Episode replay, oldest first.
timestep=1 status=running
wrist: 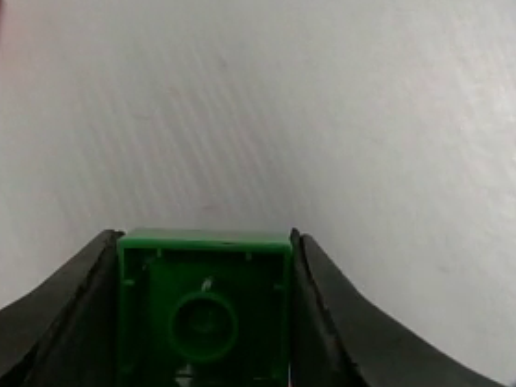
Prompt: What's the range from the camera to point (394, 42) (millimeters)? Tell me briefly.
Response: About 233 millimeters from the camera.

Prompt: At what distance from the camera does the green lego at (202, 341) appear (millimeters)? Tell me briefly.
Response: About 137 millimeters from the camera.

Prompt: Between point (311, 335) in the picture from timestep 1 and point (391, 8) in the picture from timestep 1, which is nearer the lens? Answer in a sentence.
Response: Point (311, 335) in the picture from timestep 1 is closer to the camera.

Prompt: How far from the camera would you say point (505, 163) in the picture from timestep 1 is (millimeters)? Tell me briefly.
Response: Close to 228 millimeters.

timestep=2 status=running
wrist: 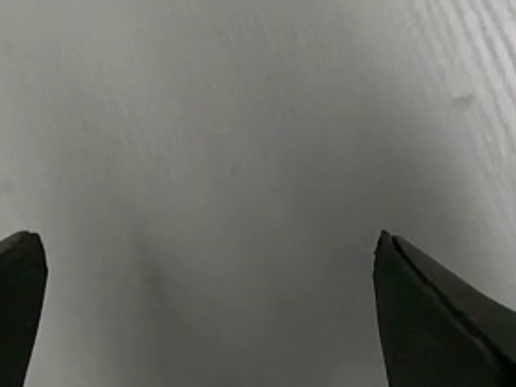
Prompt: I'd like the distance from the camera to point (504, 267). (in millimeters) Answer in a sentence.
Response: Point (504, 267) sits about 211 millimeters away.

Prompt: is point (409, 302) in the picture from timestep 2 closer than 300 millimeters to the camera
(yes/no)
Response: Yes.

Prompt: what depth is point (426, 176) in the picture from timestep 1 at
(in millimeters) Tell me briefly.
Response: Roughly 232 millimeters.

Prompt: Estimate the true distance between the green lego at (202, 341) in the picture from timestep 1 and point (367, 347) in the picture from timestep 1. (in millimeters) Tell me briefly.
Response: About 54 millimeters, straight-line.

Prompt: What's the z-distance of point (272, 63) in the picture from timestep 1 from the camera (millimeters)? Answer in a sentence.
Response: The depth is 240 millimeters.

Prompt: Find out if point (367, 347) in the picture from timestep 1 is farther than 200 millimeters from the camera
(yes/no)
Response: No.

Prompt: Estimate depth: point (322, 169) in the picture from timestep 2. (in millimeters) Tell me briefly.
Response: Somewhere near 220 millimeters.

